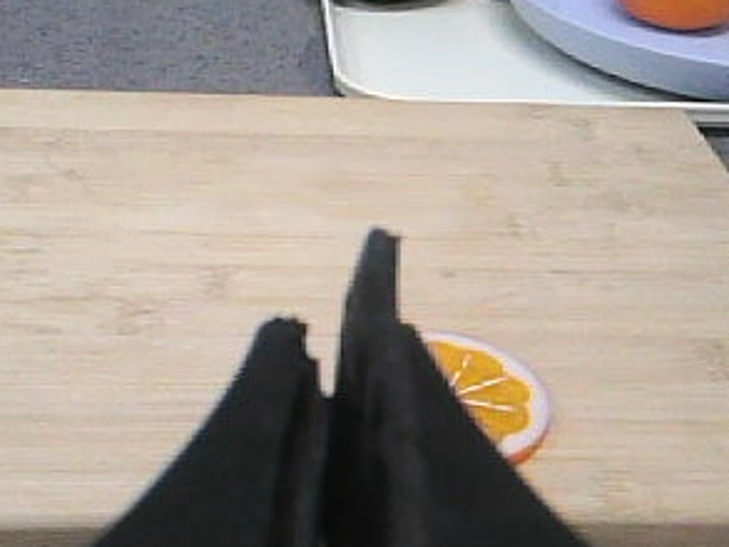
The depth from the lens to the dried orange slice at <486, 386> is 35.5 cm.
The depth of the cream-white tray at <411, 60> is 59.1 cm.
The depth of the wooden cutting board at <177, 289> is 38.9 cm.
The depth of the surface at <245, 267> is 40.2 cm.
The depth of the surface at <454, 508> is 8.2 cm.
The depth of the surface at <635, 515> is 32.5 cm.
